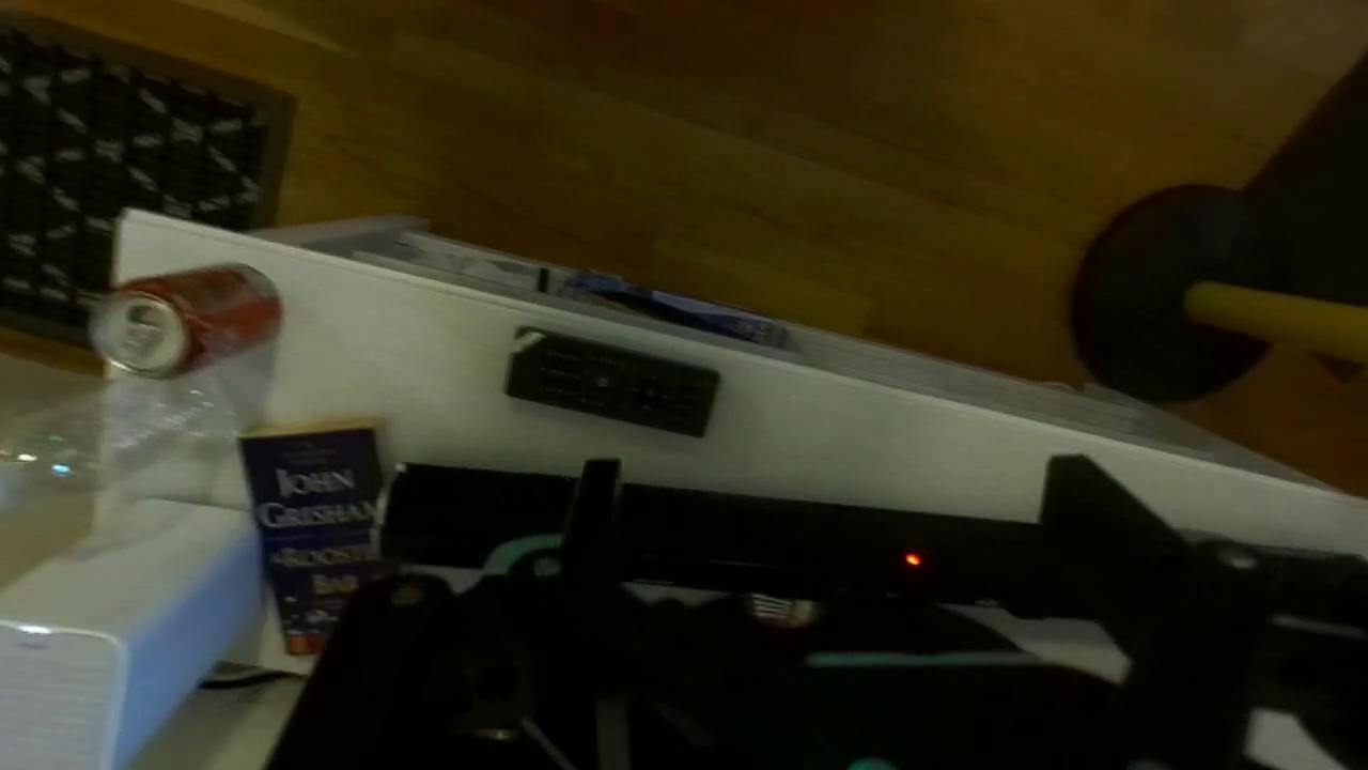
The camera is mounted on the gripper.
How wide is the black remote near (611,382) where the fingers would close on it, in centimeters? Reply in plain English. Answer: Around 5.6cm across.
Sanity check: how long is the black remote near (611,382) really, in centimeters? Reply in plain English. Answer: Around 16.1cm, longest side.
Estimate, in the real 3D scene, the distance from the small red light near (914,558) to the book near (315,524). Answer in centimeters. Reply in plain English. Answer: 46.7cm or so.
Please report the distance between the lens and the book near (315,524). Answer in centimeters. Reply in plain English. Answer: The book near (315,524) sits about 62.2cm away.
